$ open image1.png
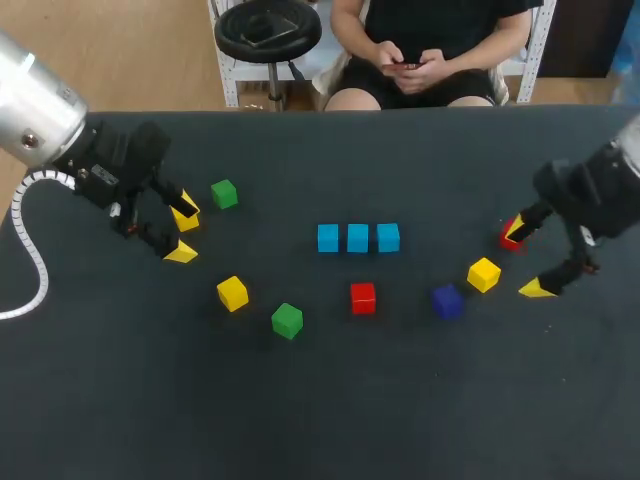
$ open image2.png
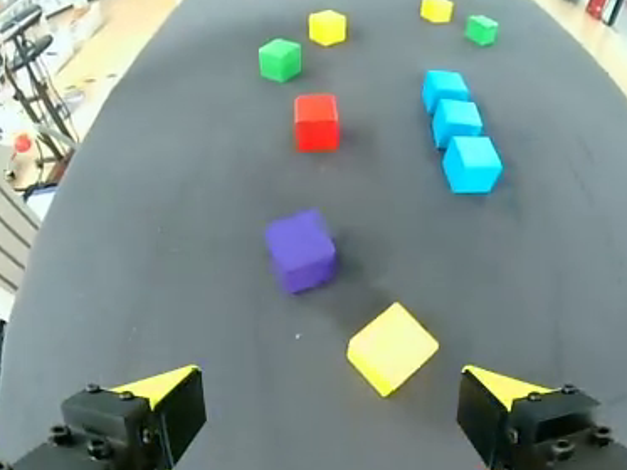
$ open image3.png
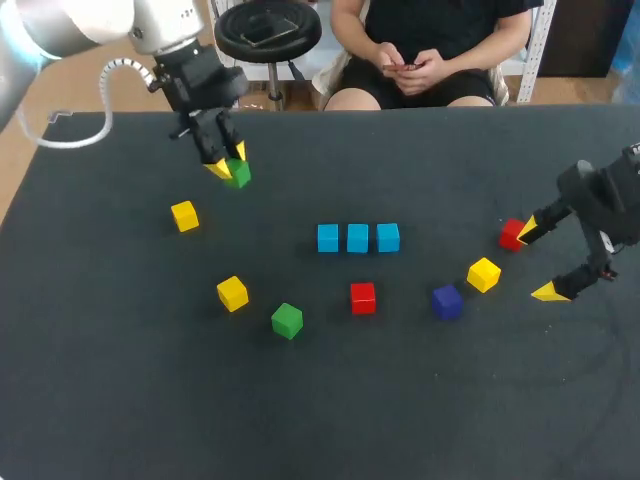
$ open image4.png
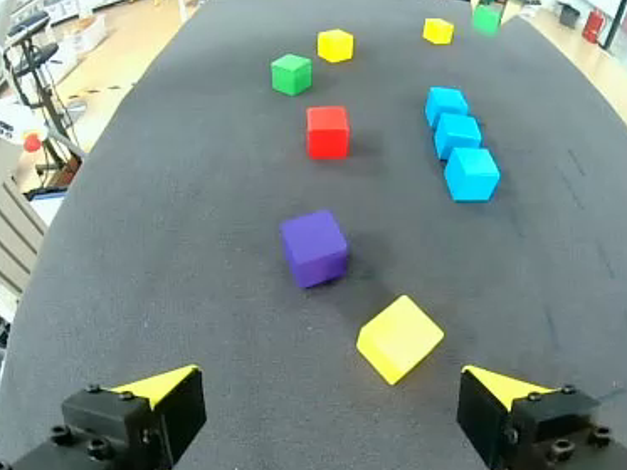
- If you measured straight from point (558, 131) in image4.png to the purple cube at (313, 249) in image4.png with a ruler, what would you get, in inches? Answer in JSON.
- {"value_in": 12.7}
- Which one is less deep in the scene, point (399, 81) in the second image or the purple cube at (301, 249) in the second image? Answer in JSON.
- {"value": "purple cube at (301, 249) in the second image"}
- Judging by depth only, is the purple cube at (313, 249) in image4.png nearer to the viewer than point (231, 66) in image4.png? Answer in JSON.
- {"value": true}
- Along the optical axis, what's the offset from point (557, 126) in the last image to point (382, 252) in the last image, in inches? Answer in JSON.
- {"value_in": -3.8}
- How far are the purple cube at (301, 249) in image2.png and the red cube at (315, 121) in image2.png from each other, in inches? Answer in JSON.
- {"value_in": 4.1}
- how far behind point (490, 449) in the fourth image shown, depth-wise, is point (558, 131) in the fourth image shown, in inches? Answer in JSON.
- {"value_in": 9.6}
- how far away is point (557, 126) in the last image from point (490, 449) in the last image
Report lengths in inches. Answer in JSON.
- {"value_in": 15.2}
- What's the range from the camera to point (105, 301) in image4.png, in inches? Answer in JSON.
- {"value_in": 8.1}
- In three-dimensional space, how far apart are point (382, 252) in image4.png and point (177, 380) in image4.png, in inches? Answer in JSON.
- {"value_in": 6.4}
